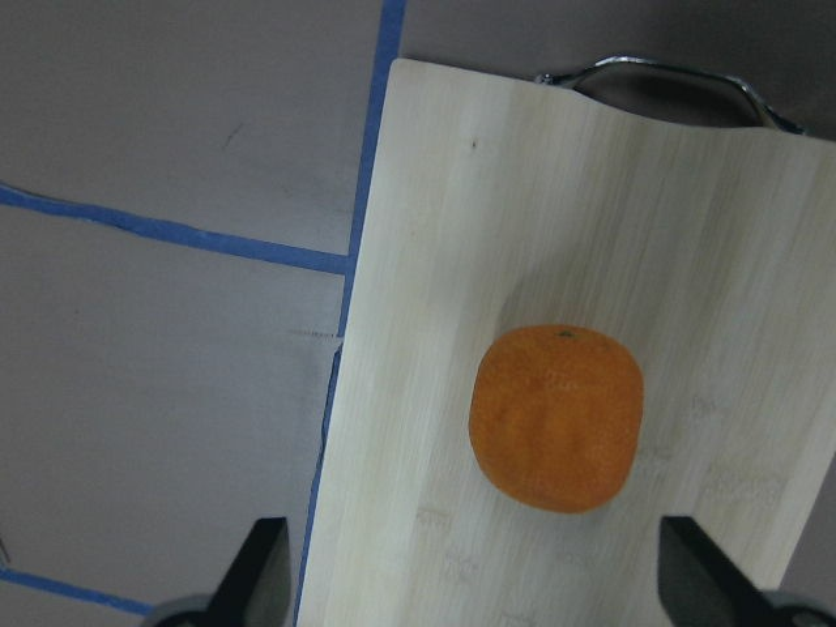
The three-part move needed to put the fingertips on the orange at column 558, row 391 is 3.9 cm right, 2.1 cm up and 7.2 cm forward.
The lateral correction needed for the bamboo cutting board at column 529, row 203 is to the right.
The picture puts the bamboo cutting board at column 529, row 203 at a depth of 27.6 cm.
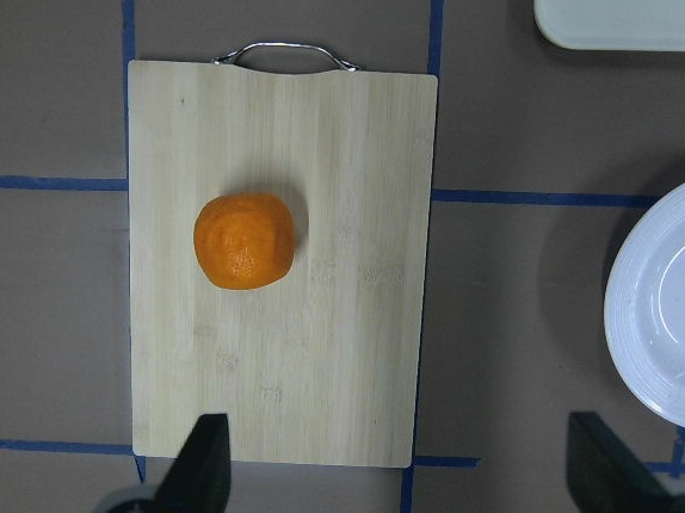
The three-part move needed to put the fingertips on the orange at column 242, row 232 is 8.9 cm left, 3.0 cm up and 22.8 cm forward.
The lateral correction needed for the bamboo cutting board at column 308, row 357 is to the left.
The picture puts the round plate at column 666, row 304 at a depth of 46.4 cm.
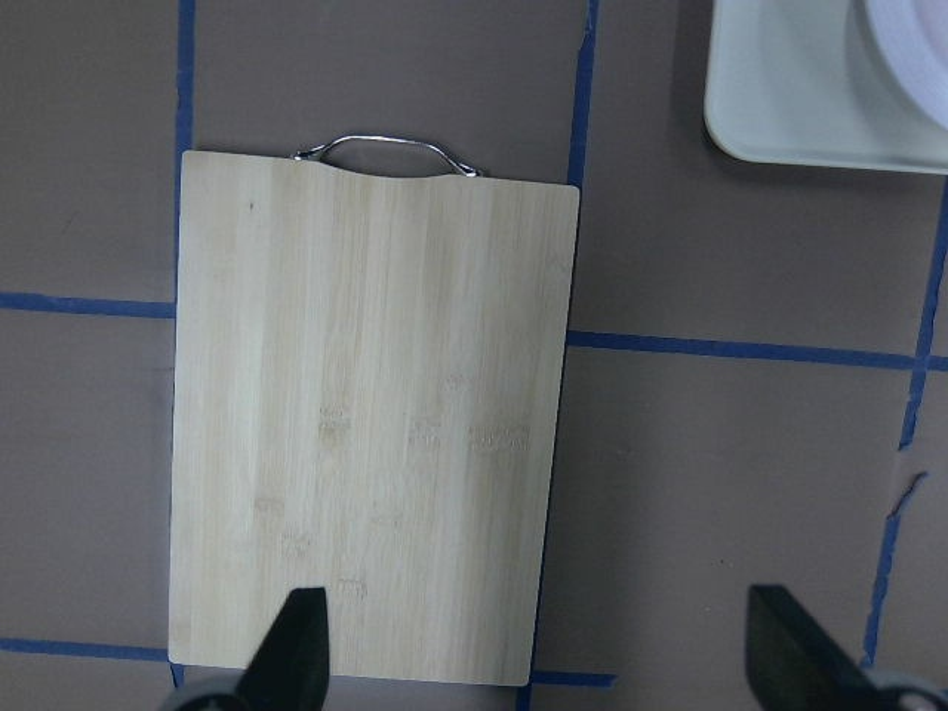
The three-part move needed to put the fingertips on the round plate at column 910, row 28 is 24.9 cm right, 22.8 cm up and 28.6 cm forward.
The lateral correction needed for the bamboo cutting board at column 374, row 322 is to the left.
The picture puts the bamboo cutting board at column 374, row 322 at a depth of 43.3 cm.
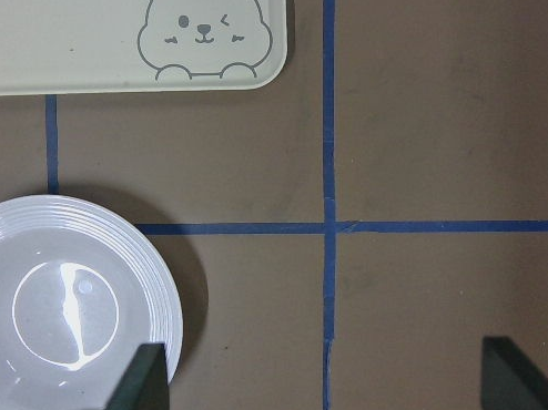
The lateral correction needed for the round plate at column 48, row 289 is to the left.
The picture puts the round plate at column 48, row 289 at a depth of 45.8 cm.
